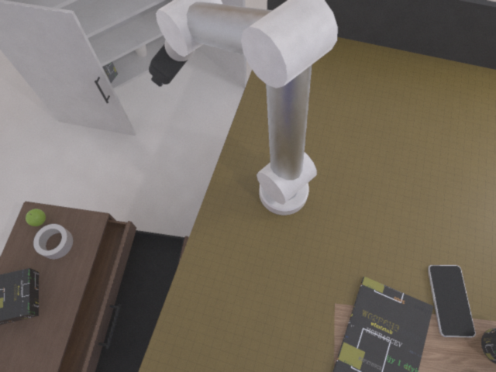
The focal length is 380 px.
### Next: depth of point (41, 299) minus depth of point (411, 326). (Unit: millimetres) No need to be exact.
404 mm

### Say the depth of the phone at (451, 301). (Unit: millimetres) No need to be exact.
833 mm

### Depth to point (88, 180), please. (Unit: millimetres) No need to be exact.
1883 mm

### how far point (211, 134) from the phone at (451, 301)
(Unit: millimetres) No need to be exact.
1428 mm

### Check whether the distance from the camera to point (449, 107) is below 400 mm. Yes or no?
no

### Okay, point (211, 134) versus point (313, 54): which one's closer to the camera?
point (313, 54)

